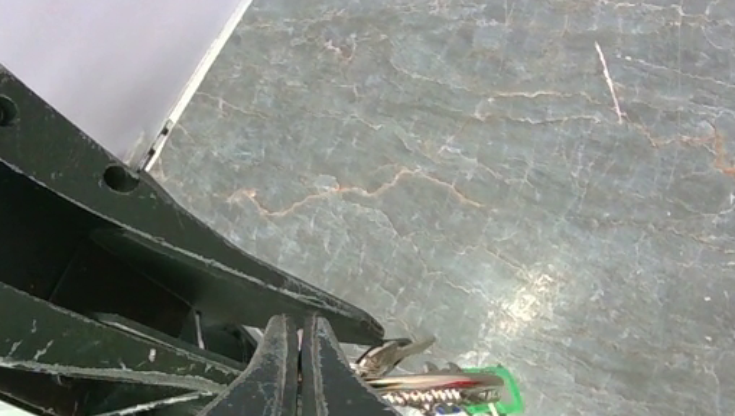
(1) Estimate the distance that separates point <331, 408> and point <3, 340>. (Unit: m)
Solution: 0.087
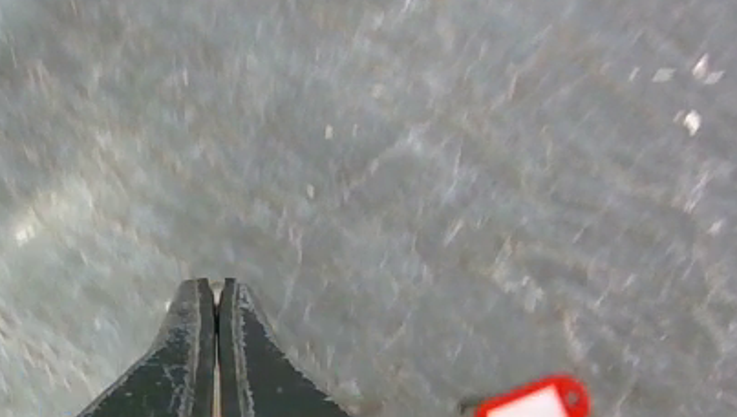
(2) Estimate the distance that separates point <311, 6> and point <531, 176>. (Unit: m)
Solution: 0.116
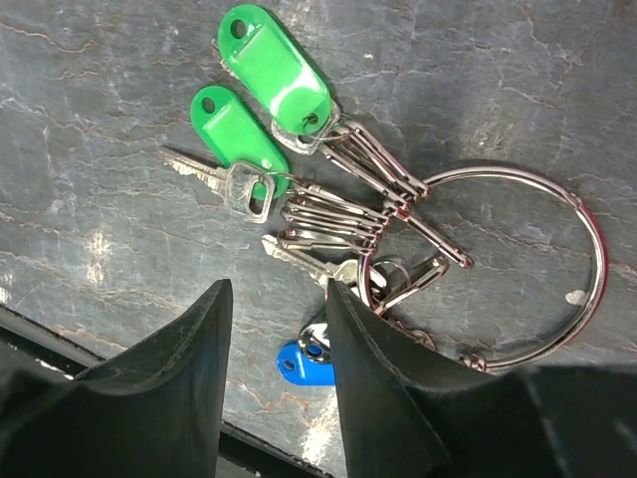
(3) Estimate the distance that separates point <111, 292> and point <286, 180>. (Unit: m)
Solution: 0.116
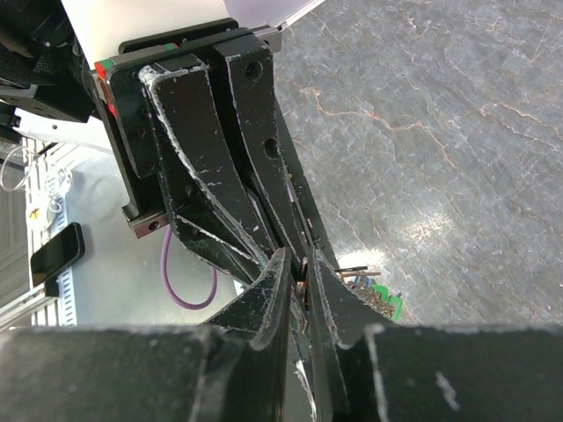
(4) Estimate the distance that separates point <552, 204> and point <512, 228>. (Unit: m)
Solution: 0.048
